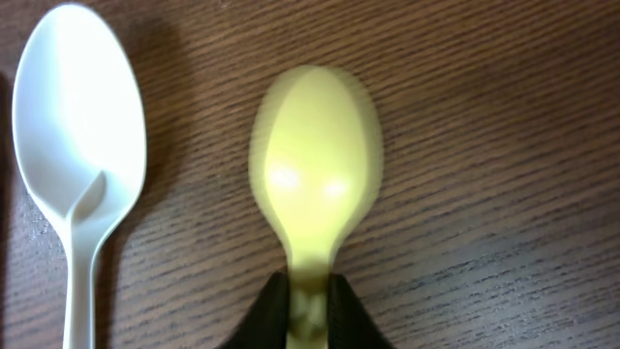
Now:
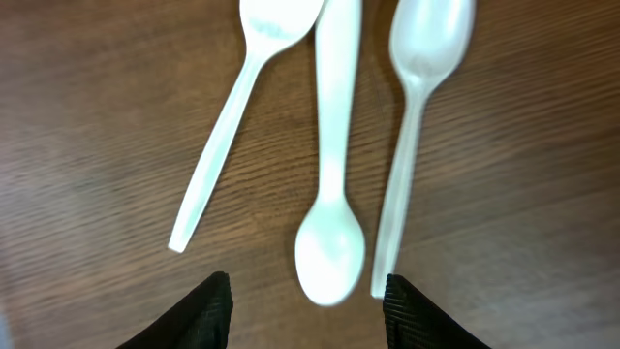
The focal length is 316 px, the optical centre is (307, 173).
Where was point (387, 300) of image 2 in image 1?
on the gripper
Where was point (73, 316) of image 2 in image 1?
out of view
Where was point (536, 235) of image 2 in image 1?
out of view
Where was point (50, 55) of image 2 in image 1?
out of view
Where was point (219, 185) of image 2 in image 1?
out of view
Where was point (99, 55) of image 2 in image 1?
out of view
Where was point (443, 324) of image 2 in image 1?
on the gripper
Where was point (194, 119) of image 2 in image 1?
out of view
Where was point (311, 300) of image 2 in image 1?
out of view
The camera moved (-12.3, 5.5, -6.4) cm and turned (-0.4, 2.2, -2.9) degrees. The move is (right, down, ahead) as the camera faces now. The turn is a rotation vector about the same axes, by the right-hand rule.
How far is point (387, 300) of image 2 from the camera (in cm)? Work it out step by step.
In image 1: it moves with the camera, so can't triangulate
Estimated depth ≈ 9.1 cm
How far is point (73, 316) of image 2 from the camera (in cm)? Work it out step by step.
In image 1: out of view, so can't triangulate
Estimated depth ≈ 15.3 cm
